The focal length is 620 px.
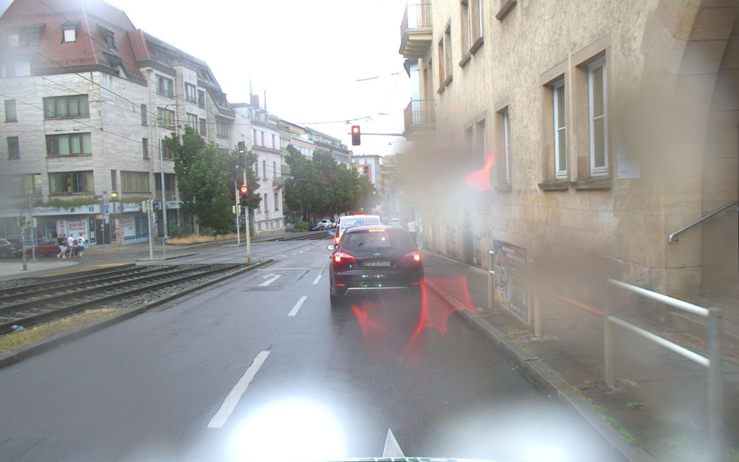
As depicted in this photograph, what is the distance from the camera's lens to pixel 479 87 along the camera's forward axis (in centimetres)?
1763

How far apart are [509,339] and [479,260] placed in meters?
11.5

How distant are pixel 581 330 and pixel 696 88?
2960 mm

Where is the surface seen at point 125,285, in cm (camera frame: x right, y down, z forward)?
(-769, 169, 1912)

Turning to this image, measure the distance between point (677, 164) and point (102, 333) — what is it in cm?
813

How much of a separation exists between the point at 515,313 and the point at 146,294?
920 centimetres

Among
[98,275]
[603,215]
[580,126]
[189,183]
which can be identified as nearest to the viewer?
[603,215]

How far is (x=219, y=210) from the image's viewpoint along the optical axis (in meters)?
66.5

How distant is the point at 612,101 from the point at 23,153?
2291 inches

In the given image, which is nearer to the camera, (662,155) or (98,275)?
(662,155)

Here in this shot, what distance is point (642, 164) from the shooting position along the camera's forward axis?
788 centimetres

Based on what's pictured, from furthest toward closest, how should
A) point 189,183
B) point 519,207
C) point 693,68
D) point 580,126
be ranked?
1. point 189,183
2. point 519,207
3. point 580,126
4. point 693,68

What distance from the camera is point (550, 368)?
6.01m

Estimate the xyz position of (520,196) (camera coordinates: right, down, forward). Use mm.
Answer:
(3186, -647, 13620)

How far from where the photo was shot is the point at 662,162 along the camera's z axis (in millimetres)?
7411

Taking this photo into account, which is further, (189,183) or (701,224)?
(189,183)

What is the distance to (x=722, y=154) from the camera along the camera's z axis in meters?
7.46

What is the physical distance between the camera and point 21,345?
7.99 meters

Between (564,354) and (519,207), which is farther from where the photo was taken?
(519,207)

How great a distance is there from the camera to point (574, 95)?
33.3 feet

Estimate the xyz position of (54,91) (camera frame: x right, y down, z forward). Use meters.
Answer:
(-28.20, -11.31, 54.47)

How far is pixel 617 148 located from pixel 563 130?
3073mm

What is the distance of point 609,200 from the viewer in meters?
8.94
